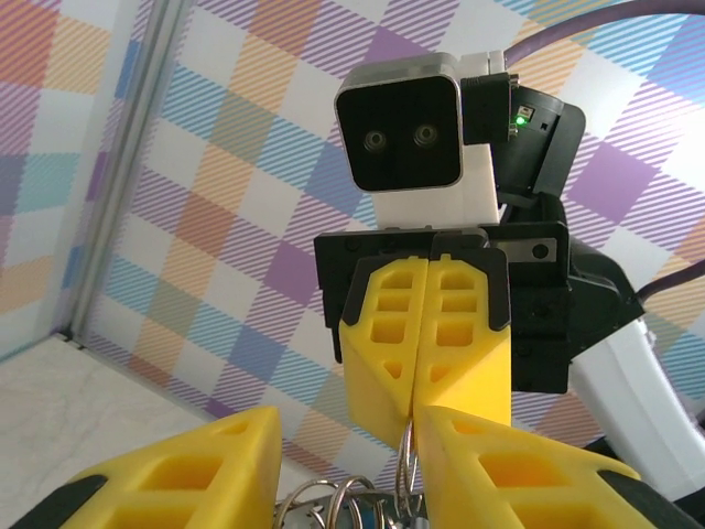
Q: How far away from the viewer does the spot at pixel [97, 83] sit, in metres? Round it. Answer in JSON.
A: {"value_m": 0.60}
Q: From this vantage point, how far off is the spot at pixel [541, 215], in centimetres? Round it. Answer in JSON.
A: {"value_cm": 24}
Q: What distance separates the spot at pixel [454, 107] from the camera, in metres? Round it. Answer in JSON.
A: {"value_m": 0.14}
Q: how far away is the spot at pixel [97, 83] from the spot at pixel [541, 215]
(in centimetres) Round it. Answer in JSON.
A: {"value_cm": 62}
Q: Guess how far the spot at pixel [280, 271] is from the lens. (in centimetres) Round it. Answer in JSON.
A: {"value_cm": 74}
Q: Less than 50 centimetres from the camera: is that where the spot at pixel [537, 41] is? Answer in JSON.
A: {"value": true}
